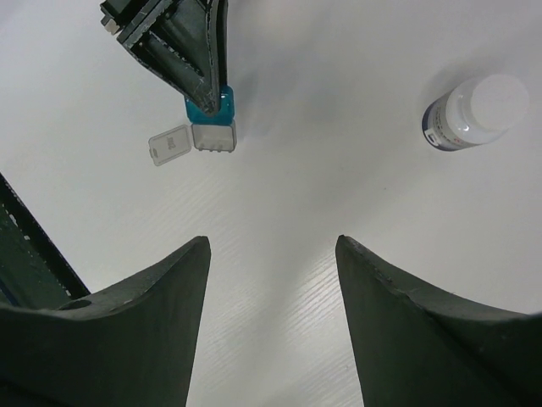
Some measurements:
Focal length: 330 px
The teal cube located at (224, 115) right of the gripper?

no

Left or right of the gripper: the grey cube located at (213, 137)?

left

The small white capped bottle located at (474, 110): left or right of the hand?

right

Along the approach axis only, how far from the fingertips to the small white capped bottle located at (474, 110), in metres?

0.112 m

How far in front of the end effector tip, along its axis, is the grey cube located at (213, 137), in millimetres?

151 mm

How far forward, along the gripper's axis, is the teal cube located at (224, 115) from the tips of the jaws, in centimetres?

15.5 cm

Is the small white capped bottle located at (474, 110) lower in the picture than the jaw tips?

no

